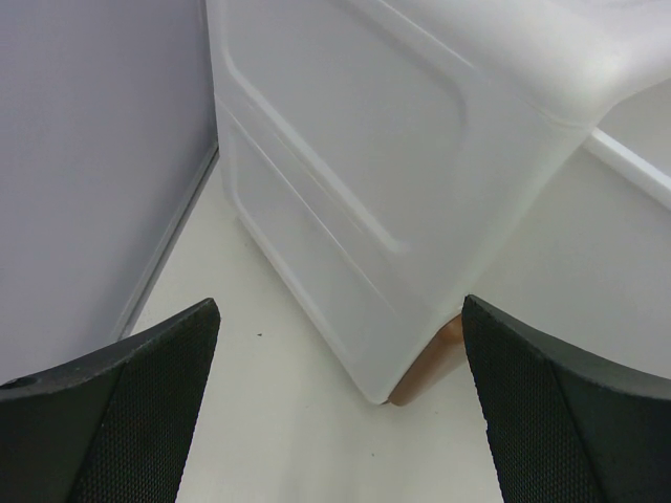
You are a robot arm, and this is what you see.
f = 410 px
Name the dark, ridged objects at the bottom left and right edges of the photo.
gripper fingers
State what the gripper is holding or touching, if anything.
The gripper doesn't appear to be holding anything; its fingers are open, though the right one is right by a brown object and may be touching it.
Give me the range from the camera to the spot at pixel <395, 292>. Use cm.
33.4
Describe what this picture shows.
Two dark, ridged gripper fingers are open over a pale surface, with a large white molded plastic piece above, a brown object partly hidden beneath it, and a grey panel on the left.
